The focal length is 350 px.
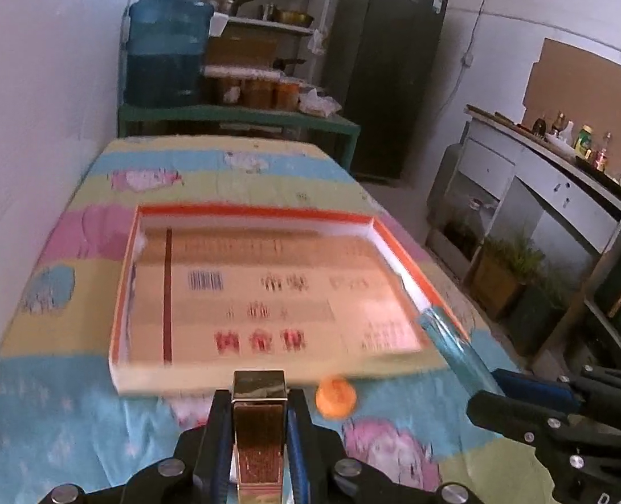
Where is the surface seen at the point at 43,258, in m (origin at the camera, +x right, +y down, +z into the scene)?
(-0.282, -0.005, 0.296)

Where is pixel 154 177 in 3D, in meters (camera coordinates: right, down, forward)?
(-0.242, -0.126, 0.510)

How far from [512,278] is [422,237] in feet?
2.22

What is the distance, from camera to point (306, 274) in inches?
14.13

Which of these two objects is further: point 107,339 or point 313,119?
point 313,119

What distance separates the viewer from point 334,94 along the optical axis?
6.907 feet

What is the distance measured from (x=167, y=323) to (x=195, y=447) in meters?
0.20

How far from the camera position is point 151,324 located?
0.26 m

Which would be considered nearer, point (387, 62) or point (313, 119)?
point (313, 119)

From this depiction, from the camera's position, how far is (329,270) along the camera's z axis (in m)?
0.38

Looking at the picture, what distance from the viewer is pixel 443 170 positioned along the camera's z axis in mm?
1850

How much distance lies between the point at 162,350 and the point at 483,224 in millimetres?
1607

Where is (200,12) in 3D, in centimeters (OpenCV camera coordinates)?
(-29.3, -75.8, 85.6)

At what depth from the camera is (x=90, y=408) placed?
0.18 m

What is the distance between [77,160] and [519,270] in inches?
58.79

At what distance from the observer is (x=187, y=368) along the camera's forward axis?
20.0 cm

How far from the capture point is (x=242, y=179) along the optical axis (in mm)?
561

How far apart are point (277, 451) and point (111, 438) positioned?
0.14 meters

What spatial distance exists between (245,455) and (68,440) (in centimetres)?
14.6

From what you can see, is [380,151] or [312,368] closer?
[312,368]

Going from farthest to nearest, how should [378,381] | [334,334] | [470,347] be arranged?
[334,334], [378,381], [470,347]

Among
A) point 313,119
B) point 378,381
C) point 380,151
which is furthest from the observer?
point 380,151

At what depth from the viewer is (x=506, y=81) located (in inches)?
67.54
